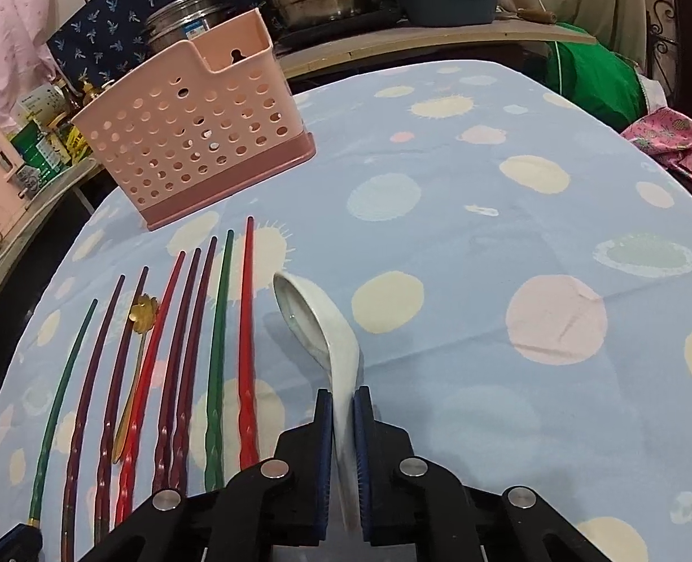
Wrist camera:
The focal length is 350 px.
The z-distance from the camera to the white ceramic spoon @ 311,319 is 5.9 inches.
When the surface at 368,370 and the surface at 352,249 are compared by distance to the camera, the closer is the surface at 368,370.
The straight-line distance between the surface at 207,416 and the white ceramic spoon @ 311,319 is 2.7 inches.
